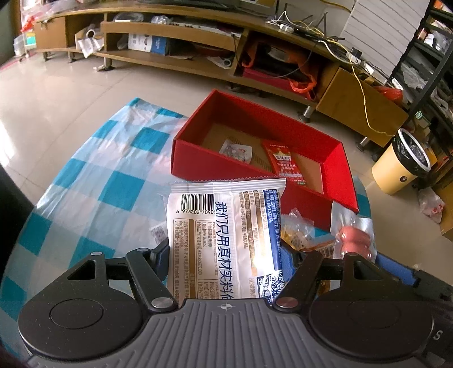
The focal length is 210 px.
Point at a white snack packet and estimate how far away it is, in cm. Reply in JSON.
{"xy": [224, 226], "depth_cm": 13.6}
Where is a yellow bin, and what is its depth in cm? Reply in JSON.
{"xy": [392, 175], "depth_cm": 79.3}
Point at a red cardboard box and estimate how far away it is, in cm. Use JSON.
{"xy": [224, 117], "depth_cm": 41.2}
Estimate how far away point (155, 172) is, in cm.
31.1
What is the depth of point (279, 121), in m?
0.39
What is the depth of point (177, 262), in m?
0.12
